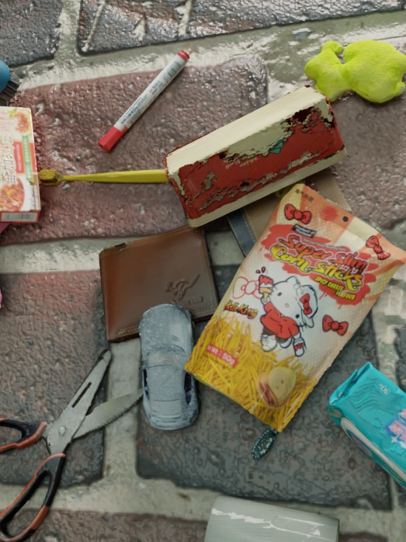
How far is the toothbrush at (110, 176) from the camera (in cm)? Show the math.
Edges: (37, 176), (168, 176)
True span across the line of sight ≈ 14.5 cm
Span in pixels = 168 - 37 = 131 px
Focal length ≈ 710 px
Distance = focal length * true span / span in pixels = 710 * 14.5 / 131 = 78.6 cm
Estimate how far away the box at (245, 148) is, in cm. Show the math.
Edges: (177, 195), (335, 117)
True span across the line of sight ≈ 17.3 cm
Span in pixels = sqrt((335 - 177)^2 + (195 - 117)^2) = 176 px
Distance = focal length * true span / span in pixels = 710 * 17.3 / 176 = 69.8 cm
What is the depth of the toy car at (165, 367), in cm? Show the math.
Edges: (164, 304), (171, 430)
True span across the line of sight ≈ 12.2 cm
Span in pixels = sqrt((171 - 164)^2 + (430 - 304)^2) = 126 px
Distance = focal length * true span / span in pixels = 710 * 12.2 / 126 = 68.7 cm
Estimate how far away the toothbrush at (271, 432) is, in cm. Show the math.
Edges: (358, 338), (250, 453)
True span across the line of sight ≈ 14.6 cm
Span in pixels = sqrt((358 - 250)^2 + (453 - 338)^2) = 158 px
Distance = focal length * true span / span in pixels = 710 * 14.6 / 158 = 65.6 cm
